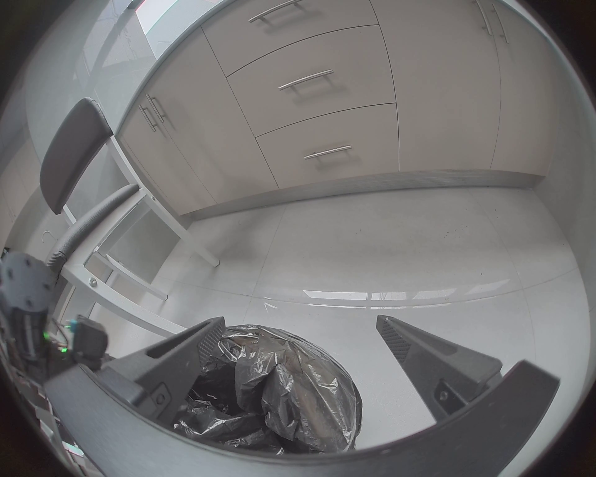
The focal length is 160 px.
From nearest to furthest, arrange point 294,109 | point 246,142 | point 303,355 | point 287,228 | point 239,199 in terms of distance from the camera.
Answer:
point 303,355 → point 294,109 → point 246,142 → point 287,228 → point 239,199

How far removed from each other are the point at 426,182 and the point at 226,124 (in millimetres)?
767

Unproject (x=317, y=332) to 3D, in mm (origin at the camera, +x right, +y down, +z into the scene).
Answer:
(47, 221, 350)

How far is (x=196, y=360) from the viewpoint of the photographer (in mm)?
57

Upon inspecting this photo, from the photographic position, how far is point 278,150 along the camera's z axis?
511 mm

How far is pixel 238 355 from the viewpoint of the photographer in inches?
4.72

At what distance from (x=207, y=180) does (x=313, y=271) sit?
2.087ft

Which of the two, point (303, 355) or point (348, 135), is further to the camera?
point (348, 135)

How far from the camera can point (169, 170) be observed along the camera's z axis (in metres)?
0.655

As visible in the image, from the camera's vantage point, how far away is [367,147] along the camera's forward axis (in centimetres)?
43.4

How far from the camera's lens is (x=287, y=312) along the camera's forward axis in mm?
408

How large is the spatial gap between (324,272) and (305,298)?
90 millimetres

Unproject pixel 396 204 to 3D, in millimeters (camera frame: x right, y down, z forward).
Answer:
(361, -126, 524)

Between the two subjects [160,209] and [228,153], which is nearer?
[160,209]

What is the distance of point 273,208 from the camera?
2.524ft

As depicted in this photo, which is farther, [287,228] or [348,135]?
[287,228]

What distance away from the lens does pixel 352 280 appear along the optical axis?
0.407 metres

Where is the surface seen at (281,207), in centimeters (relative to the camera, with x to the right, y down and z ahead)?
(-7.5, -14.9, 74.9)

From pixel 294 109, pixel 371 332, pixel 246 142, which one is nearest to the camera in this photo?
pixel 371 332

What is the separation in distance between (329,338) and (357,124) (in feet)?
1.874

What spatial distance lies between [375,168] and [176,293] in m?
0.955

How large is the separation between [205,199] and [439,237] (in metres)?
1.013

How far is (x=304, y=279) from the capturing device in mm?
460
